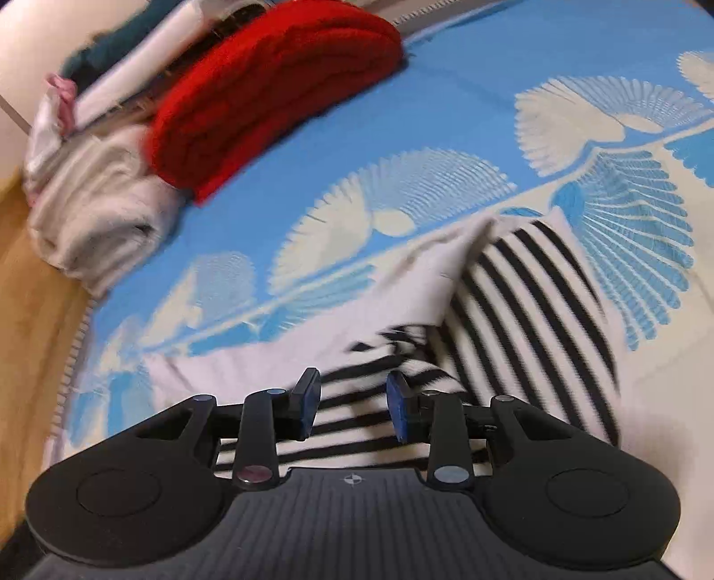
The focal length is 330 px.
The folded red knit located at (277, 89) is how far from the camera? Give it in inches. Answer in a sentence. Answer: The z-distance from the camera to the folded red knit located at (277, 89) is 20.6 in.
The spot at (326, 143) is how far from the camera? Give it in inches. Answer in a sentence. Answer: The z-distance from the camera to the spot at (326, 143) is 19.5 in.
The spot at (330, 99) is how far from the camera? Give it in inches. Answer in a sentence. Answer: The z-distance from the camera to the spot at (330, 99) is 22.4 in.
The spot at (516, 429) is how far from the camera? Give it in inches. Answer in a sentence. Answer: The z-distance from the camera to the spot at (516, 429) is 2.7 in.
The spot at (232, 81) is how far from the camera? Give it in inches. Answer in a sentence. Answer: The z-distance from the camera to the spot at (232, 81) is 19.0 in.
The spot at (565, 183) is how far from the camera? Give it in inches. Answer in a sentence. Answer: The z-distance from the camera to the spot at (565, 183) is 8.7 in.
